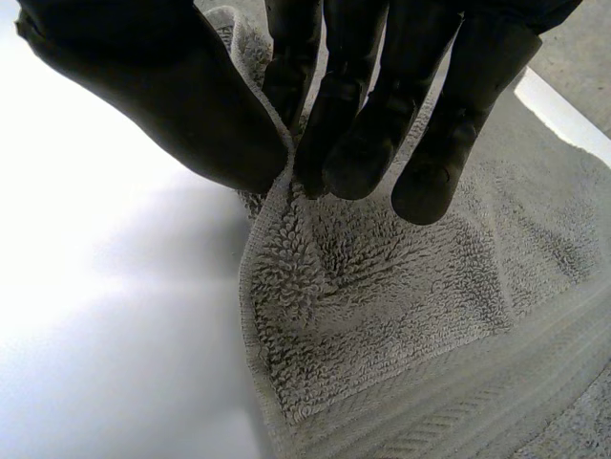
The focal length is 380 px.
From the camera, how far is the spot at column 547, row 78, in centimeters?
From where the picture was taken, the spot at column 547, row 78 is about 59.6 centimeters away.
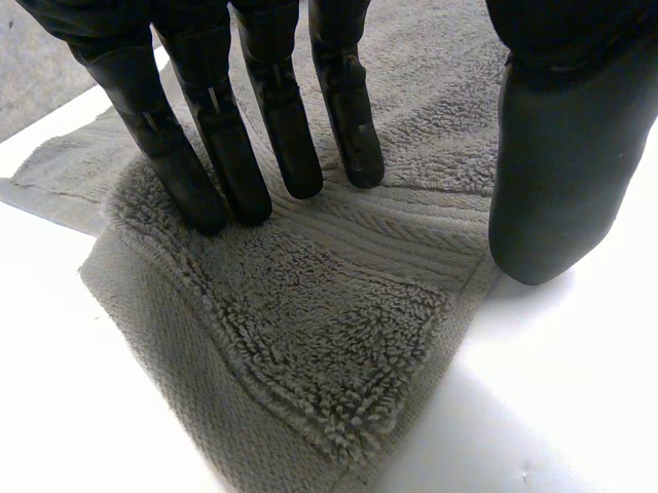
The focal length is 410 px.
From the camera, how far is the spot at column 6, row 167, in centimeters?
From where the picture was taken, the spot at column 6, row 167 is about 44.2 centimeters away.
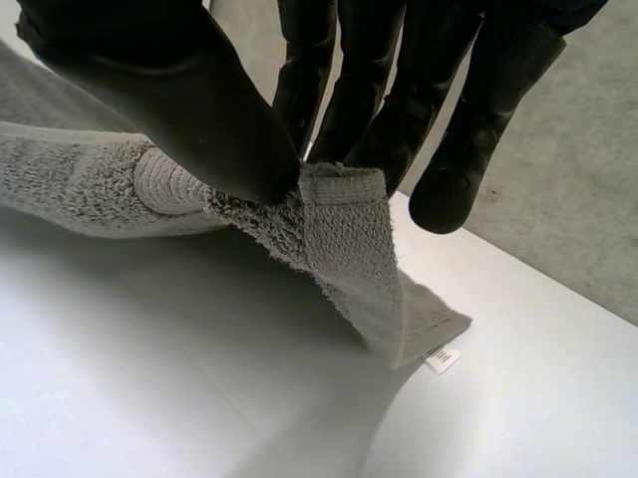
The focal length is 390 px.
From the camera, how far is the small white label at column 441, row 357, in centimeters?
From where the picture was taken, the small white label at column 441, row 357 is about 38.6 centimeters away.
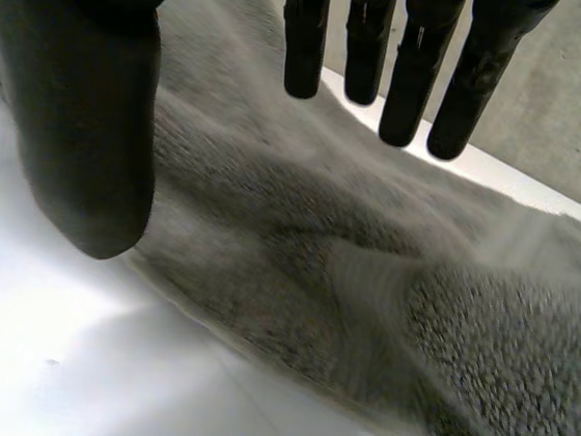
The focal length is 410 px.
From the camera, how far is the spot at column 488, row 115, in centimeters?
From where the picture was taken, the spot at column 488, row 115 is about 57.1 centimeters away.
